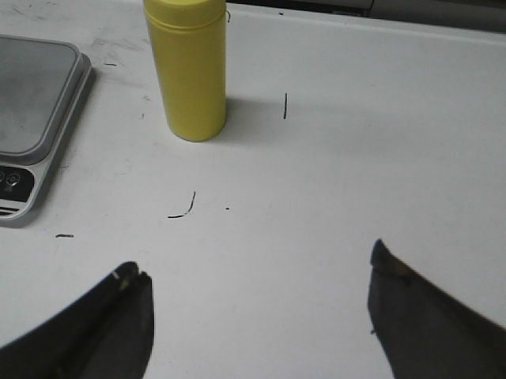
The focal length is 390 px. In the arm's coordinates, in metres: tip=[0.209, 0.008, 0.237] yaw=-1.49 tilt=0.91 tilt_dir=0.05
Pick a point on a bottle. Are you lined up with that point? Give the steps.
Bottle: pixel (186, 28)
Where the gripper would land, going straight down: (249, 371)
Gap right in the image ≈ -0.046 m
Gap up in the image ≈ 0.209 m
Image right, in the arm's axes = (cos(yaw), sin(yaw)) = (cos(-1.49), sin(-1.49)) = (0.081, -0.997)
Image up, in the arm's axes = (-sin(yaw), cos(yaw)) = (0.997, 0.081)
Move = gap right × image right + gap up × image up = -0.046 × (0.081, -0.997) + 0.209 × (0.997, 0.081) = (0.205, 0.063) m
Goal = tip + move = (0.209, 0.008) + (0.205, 0.063) = (0.414, 0.071) m
Length of the move = √(0.205² + 0.063²) = 0.214 m
Lined up (within 0.02 m)? 0.214 ≥ 0.02, so no
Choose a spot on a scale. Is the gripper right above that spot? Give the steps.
Scale: pixel (44, 74)
Where the gripper would land, going straight down: (249, 371)
Gap right in the image ≈ -0.204 m
Gap up in the image ≈ 0.266 m
Image right, in the arm's axes = (cos(yaw), sin(yaw)) = (cos(-1.49), sin(-1.49)) = (0.081, -0.997)
Image up, in the arm's axes = (-sin(yaw), cos(yaw)) = (0.997, 0.081)
Move = gap right × image right + gap up × image up = -0.204 × (0.081, -0.997) + 0.266 × (0.997, 0.081) = (0.249, 0.225) m
Goal = tip + move = (0.209, 0.008) + (0.249, 0.225) = (0.458, 0.233) m
Length of the move = √(0.249² + 0.225²) = 0.336 m
Lined up (within 0.02 m)? 0.336 ≥ 0.02, so no
